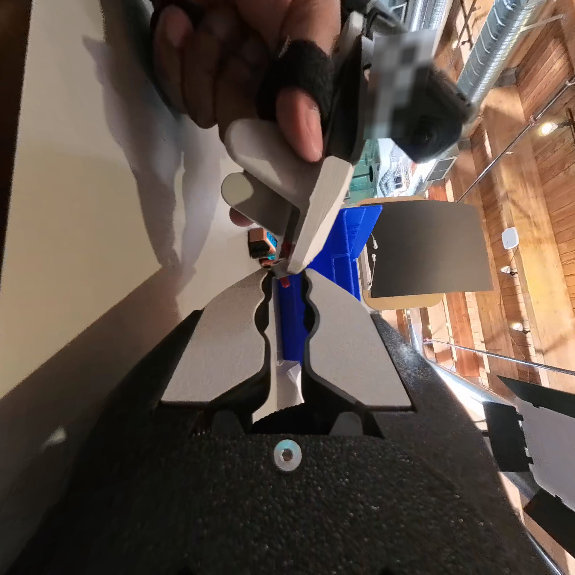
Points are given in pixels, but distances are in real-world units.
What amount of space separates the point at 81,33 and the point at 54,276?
4.00 inches

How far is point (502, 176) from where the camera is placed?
319.1 centimetres

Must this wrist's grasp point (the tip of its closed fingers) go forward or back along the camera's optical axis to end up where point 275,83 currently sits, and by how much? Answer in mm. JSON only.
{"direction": "back", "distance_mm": 44}

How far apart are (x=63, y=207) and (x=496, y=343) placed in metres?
5.343

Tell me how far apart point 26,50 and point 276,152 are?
89 millimetres

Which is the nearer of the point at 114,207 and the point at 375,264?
the point at 114,207

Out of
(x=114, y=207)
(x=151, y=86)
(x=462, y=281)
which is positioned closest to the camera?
(x=114, y=207)

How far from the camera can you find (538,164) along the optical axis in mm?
3068

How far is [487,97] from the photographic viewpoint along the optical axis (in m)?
3.332

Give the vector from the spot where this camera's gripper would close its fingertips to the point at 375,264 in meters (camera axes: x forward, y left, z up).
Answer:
(0.560, -0.256, 0.059)

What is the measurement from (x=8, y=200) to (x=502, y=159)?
15.148 feet

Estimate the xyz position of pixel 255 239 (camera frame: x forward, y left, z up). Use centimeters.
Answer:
(25.2, 3.3, 5.0)

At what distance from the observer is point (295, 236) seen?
0.396 ft

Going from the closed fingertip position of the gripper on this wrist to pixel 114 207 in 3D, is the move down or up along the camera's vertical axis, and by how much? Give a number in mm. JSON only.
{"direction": "up", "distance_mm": 26}

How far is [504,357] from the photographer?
3.194 m

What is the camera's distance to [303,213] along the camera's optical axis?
11.4 cm

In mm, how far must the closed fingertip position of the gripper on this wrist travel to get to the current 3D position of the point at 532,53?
5032

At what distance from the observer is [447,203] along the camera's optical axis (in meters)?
0.762

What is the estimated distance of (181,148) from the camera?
15.6cm

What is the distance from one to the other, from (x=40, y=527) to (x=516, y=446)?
0.952 meters

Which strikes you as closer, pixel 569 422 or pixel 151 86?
pixel 151 86

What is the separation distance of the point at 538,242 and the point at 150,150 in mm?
4285

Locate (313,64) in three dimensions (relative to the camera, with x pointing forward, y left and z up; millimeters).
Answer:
(97, -10, 89)

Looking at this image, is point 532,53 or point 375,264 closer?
point 375,264

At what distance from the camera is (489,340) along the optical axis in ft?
13.206

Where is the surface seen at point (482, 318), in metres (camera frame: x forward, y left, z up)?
(4.099, -3.305, -0.527)

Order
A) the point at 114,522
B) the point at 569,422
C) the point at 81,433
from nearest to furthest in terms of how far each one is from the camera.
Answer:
1. the point at 114,522
2. the point at 81,433
3. the point at 569,422
